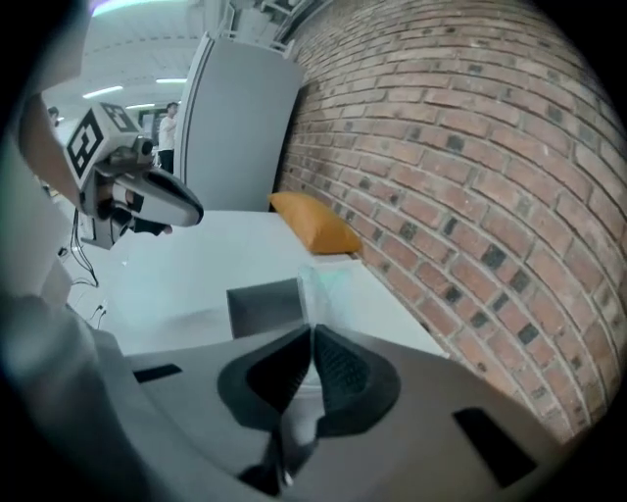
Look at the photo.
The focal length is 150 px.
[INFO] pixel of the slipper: Not in view
[INFO] more distant of the surface at x=417, y=185 / the surface at x=181, y=303: The surface at x=417, y=185
[INFO] pixel of the grey partition: x=239, y=126
[INFO] the surface at x=438, y=205–the surface at x=283, y=334 distance: 38.0 cm
